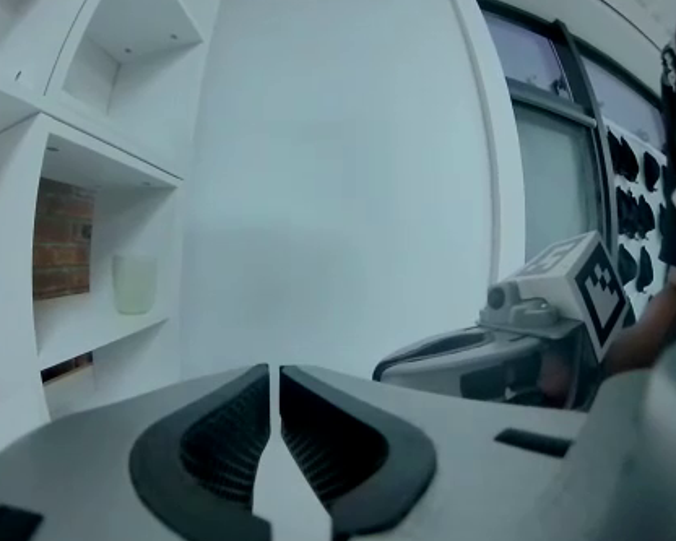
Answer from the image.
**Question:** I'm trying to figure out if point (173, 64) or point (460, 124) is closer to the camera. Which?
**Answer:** Point (173, 64)

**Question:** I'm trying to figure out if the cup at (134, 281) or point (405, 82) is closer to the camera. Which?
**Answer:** The cup at (134, 281)

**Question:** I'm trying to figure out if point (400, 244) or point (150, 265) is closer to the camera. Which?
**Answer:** Point (150, 265)

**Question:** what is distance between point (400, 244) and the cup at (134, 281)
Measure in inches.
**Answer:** 21.8 inches

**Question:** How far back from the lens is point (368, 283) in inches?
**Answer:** 23.1 inches

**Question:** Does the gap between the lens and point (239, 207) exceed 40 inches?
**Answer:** No

